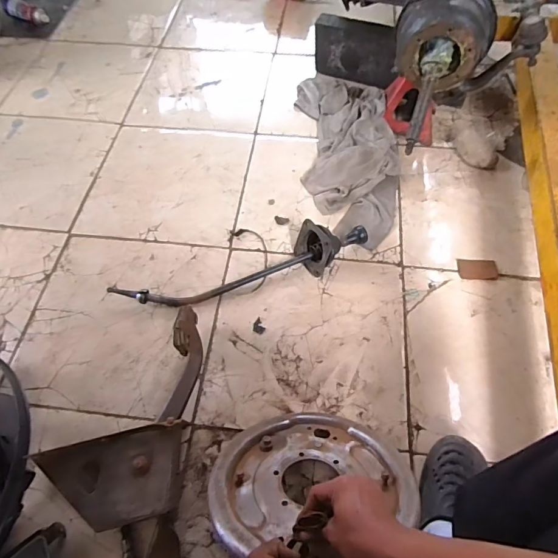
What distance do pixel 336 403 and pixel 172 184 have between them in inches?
25.67

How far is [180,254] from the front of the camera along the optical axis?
900mm

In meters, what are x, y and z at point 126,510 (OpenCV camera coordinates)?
(-0.230, 0.349, 0.596)

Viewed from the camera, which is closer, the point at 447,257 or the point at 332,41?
the point at 447,257

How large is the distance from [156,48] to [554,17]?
113.8 centimetres

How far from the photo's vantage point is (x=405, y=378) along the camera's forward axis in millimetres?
767

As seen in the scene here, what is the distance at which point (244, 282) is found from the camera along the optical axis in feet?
2.826

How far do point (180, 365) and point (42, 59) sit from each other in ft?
3.381

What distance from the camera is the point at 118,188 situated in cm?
97.4

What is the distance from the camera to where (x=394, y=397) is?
0.748 metres

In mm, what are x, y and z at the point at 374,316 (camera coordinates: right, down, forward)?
(201, 78, 828)

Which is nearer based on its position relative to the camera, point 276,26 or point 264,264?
point 264,264

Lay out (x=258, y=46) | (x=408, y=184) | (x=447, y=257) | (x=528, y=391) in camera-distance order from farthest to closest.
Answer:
(x=258, y=46) > (x=408, y=184) > (x=447, y=257) > (x=528, y=391)

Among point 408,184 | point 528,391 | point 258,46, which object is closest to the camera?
point 528,391

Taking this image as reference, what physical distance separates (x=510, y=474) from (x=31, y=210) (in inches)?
41.30

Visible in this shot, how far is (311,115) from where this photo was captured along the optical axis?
1101mm

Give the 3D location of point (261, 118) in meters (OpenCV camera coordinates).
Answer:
(-0.048, -0.447, 1.103)

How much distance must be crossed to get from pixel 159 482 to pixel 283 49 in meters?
1.235

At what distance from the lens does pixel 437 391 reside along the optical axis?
2.468ft

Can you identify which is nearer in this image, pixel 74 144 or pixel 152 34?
pixel 74 144

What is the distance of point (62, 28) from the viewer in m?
1.224

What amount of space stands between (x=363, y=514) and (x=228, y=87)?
112.3 centimetres

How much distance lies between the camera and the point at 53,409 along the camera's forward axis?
2.349 feet
